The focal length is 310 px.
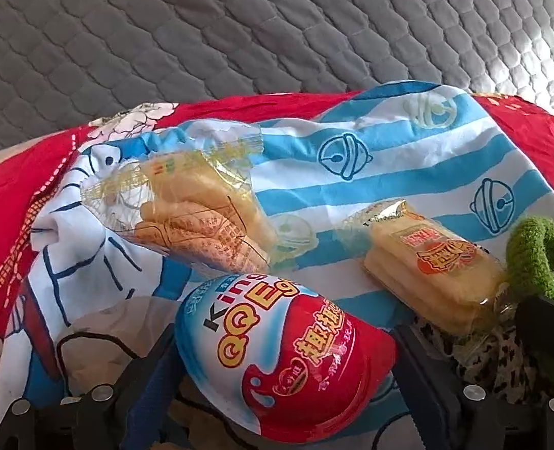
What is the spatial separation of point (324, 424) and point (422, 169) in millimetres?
182

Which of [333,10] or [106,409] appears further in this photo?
[333,10]

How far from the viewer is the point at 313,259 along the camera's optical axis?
17.2cm

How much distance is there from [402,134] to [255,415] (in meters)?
0.189

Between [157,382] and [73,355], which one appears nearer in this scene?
[157,382]

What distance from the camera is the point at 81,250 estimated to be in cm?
13.7

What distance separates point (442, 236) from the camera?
0.133 m

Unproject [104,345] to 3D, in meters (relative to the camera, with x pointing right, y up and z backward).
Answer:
(-0.070, -0.047, -0.106)

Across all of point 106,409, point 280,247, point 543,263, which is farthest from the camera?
point 280,247

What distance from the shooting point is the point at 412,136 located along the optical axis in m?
0.195

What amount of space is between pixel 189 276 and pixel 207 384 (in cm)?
9.7

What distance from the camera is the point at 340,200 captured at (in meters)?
0.203

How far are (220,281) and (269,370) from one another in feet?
0.098

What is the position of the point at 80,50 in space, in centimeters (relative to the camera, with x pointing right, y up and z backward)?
(-27.0, 24.2, -32.1)

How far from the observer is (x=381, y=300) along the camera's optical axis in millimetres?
149

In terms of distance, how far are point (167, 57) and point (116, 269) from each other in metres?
0.318

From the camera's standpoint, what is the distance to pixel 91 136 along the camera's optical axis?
11.14 inches

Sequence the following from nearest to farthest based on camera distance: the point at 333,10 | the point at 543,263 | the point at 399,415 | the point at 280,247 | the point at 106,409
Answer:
the point at 106,409, the point at 543,263, the point at 399,415, the point at 280,247, the point at 333,10

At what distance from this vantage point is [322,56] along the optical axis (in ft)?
1.271

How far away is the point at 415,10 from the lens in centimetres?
35.8

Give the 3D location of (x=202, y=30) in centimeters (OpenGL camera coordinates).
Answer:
(-10.0, 25.5, -34.6)

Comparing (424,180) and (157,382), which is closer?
(157,382)

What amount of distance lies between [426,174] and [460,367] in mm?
139
